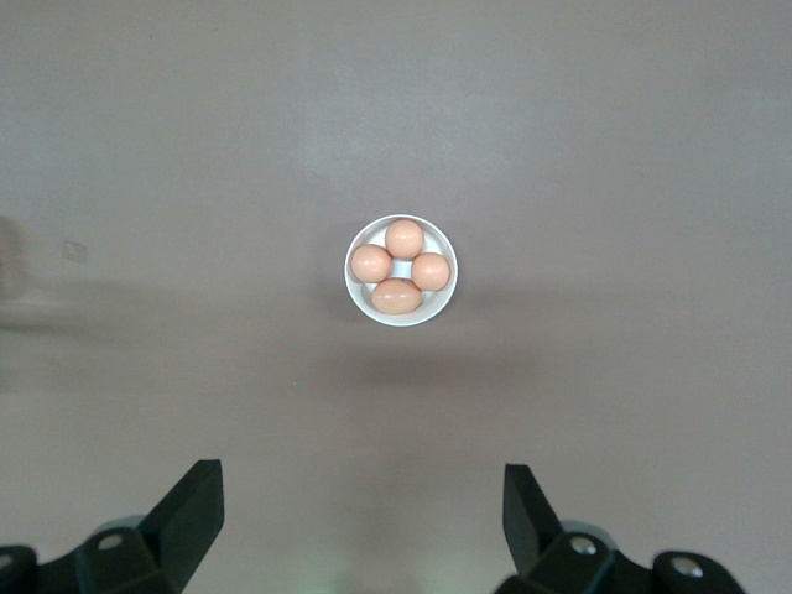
Grasp planning: width of the egg at pixel (405, 234)?
a) 4cm
b) 2cm
Answer: a) 4cm
Grasp planning: width of the white bowl?
a) 3cm
b) 4cm
c) 12cm
d) 7cm
Answer: c) 12cm
Please compute the straight-line distance between the white bowl at pixel (436, 241) and the egg at pixel (405, 234).
a) 8cm
b) 15cm
c) 4cm
d) 27cm
Answer: c) 4cm
How far away does the egg at pixel (405, 234) sit from the point where this was shot?
a) 173cm
b) 323cm
c) 93cm
d) 50cm
Answer: d) 50cm
Depth of the white bowl from the viewer?
a) 52cm
b) 106cm
c) 13cm
d) 26cm
Answer: a) 52cm
